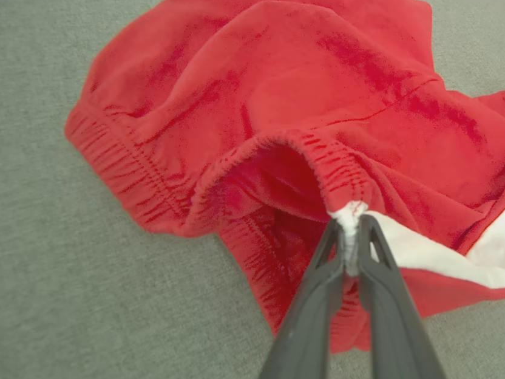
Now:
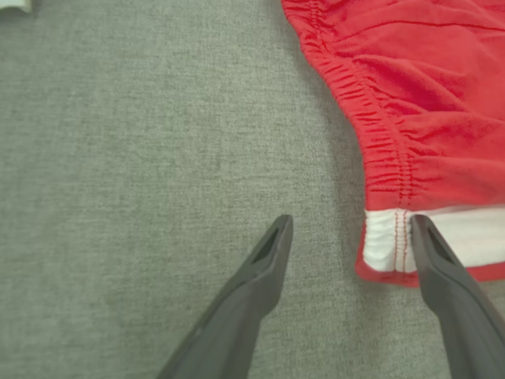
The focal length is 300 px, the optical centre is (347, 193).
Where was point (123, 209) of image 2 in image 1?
out of view
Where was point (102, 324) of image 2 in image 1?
out of view
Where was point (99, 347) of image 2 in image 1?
out of view
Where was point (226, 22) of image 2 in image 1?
out of view
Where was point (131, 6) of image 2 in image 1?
out of view
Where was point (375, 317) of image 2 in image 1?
out of view
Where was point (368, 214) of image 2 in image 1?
moved
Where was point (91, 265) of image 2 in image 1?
out of view
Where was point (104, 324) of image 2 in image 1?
out of view
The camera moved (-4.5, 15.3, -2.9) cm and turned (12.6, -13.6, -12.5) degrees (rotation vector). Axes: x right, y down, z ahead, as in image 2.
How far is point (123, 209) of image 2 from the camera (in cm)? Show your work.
Match in image 1: out of view, so can't triangulate
Estimated depth: about 9.8 cm
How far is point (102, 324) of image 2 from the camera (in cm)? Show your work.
Match in image 1: out of view, so can't triangulate
Estimated depth: about 8.6 cm
